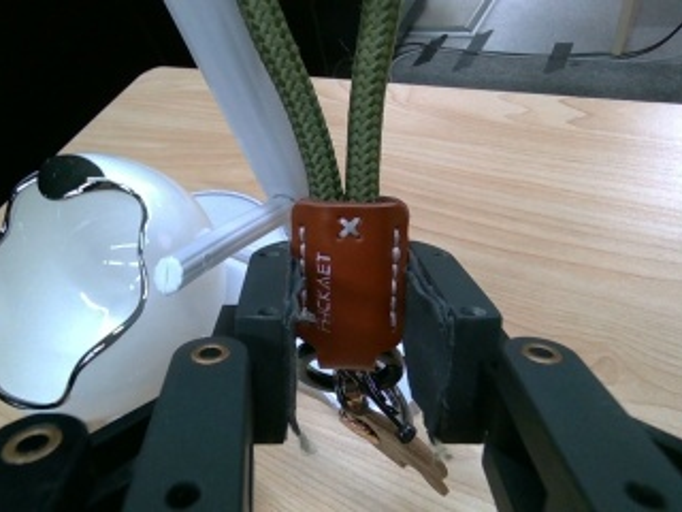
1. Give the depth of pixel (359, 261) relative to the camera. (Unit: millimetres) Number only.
86
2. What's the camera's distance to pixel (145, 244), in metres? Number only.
0.187
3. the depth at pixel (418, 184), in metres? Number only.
0.309
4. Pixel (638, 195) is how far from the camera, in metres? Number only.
0.264
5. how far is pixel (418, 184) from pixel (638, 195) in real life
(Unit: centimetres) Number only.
12.1
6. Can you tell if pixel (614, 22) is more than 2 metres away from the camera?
no
